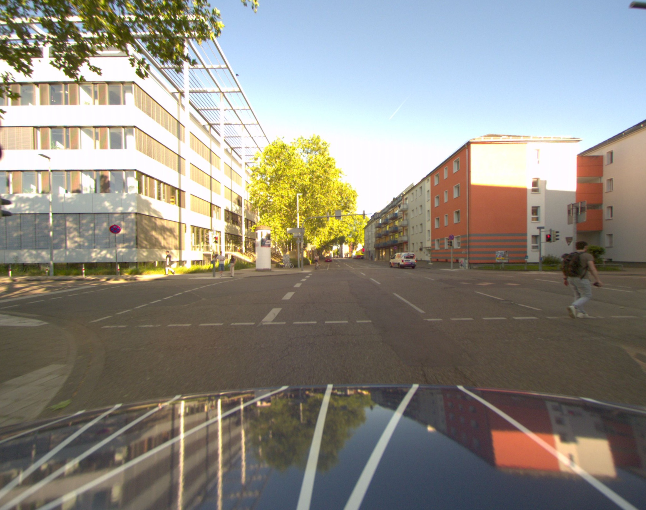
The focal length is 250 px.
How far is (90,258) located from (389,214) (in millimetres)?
47861

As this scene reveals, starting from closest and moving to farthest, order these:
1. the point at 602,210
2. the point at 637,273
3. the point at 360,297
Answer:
the point at 360,297
the point at 637,273
the point at 602,210

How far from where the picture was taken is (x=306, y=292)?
34.6 ft

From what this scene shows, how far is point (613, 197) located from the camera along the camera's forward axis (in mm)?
24054

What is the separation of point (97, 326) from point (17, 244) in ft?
88.6

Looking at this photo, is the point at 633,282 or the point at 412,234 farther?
the point at 412,234

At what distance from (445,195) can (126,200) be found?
106 feet

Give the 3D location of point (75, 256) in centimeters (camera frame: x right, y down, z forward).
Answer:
(-2121, 13, 2251)

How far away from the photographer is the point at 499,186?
77.8ft

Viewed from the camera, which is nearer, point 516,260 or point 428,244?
point 516,260

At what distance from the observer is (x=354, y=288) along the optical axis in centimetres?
1151

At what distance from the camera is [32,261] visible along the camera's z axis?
2269cm

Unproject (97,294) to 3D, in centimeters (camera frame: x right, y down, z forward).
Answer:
(-934, 165, 1082)

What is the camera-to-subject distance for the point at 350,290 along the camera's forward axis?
10.8 meters

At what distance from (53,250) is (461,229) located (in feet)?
114

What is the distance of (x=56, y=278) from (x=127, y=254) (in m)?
4.75

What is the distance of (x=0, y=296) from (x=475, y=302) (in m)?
18.1

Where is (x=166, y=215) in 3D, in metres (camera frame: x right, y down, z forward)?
(-15.76, -3.97, 26.22)

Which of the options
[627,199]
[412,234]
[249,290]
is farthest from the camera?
[412,234]

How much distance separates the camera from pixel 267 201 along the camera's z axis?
3552 cm

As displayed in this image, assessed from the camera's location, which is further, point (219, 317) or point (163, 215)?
point (163, 215)

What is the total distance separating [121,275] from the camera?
63.4 feet

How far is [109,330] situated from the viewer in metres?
5.93
